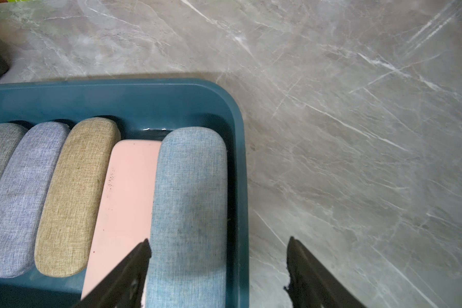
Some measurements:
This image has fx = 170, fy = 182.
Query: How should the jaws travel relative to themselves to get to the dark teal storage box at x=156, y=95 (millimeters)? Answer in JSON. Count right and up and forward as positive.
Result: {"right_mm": -63, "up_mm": 57, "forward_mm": 124}
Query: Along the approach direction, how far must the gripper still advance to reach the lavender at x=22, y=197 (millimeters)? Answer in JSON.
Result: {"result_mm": 81}
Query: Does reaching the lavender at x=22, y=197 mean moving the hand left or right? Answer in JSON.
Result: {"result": "left"}
